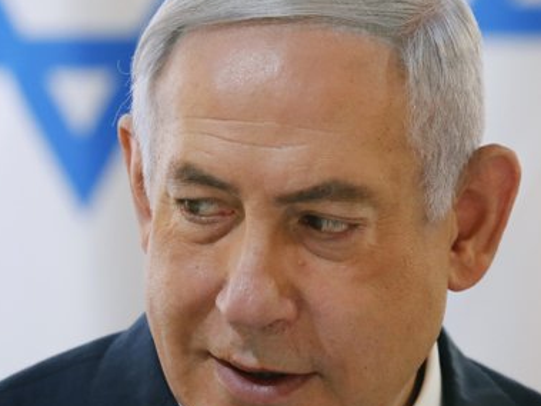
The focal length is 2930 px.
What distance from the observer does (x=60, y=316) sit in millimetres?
6417

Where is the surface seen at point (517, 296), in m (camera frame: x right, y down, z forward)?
(0.55, 0.21, 6.52)

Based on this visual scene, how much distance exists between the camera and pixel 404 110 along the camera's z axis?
3651mm

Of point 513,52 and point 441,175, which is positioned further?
point 513,52

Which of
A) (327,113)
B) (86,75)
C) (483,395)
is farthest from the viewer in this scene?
(86,75)

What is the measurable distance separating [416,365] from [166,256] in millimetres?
422

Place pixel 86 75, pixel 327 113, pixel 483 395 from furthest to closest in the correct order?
pixel 86 75 → pixel 483 395 → pixel 327 113

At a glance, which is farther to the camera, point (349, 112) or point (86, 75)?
point (86, 75)

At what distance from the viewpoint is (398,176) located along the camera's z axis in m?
3.66

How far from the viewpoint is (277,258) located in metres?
3.51

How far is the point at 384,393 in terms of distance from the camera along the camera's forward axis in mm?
3726

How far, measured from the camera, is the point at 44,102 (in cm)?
635

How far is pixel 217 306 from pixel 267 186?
17 centimetres

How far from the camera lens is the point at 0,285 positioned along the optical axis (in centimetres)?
638

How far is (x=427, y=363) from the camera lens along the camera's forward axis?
4.36 metres

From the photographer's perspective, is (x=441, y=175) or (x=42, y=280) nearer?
(x=441, y=175)

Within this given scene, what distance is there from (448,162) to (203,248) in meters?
0.43

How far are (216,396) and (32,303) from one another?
2.82 meters

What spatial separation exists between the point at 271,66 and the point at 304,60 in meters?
0.04

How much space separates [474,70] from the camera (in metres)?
3.98

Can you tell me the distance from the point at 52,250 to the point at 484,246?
242 cm

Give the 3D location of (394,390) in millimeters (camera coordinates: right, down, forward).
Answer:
(160, 242, 3786)

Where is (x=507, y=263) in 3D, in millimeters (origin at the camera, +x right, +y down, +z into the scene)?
(527, 135, 6511)
